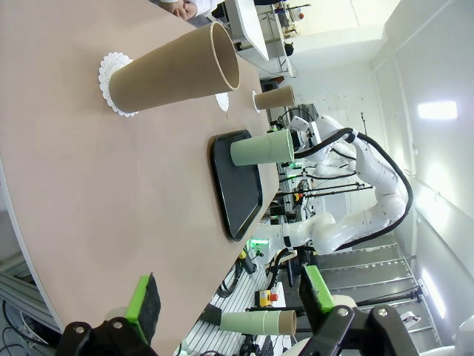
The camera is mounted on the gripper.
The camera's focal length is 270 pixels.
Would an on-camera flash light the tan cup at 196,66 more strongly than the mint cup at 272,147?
yes
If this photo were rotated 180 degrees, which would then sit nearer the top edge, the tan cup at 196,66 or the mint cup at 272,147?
the mint cup
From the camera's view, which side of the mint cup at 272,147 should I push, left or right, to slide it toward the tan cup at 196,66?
right
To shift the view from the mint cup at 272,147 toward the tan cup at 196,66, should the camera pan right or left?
left
